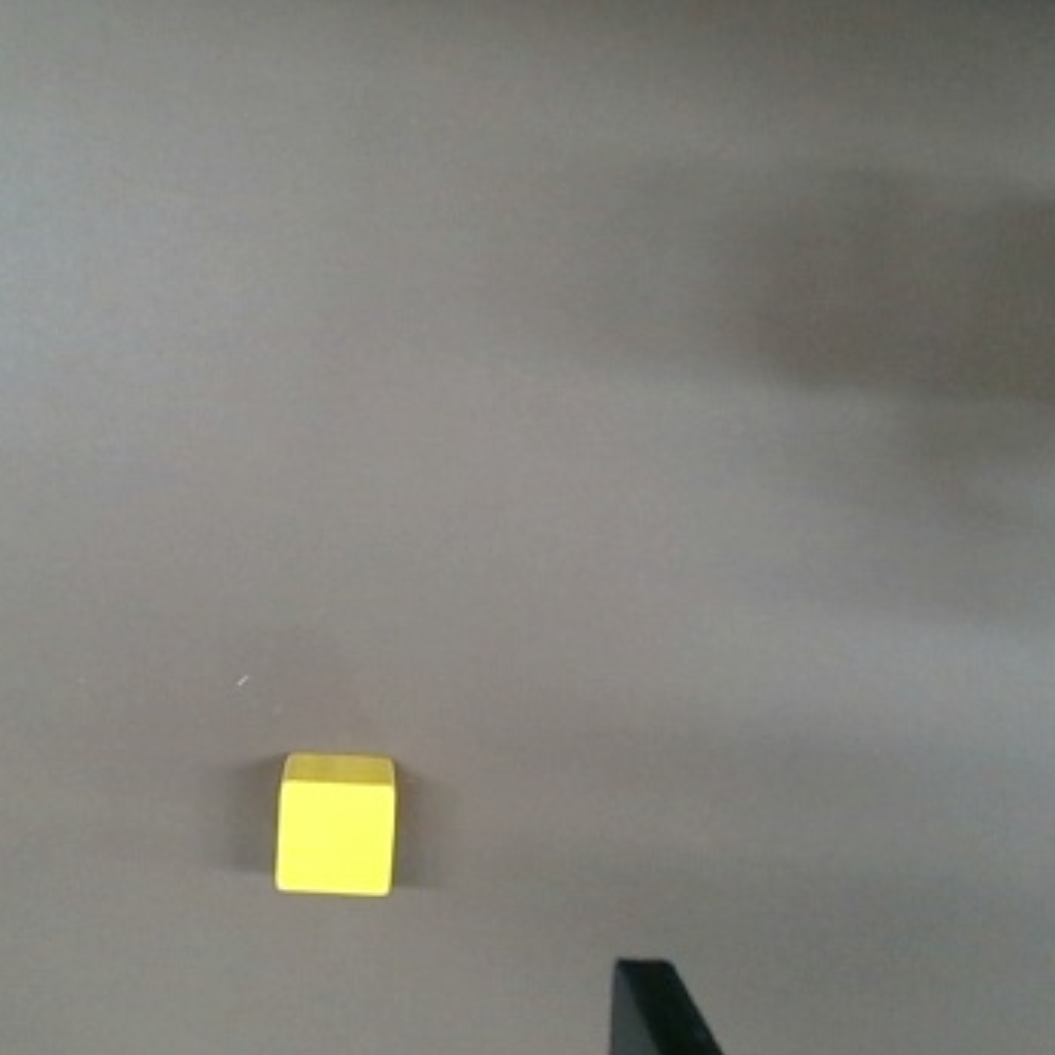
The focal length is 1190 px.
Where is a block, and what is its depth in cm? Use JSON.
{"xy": [337, 827], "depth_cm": 50.7}
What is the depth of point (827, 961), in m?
0.56
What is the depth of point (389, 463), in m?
0.55
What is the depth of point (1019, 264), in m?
0.53
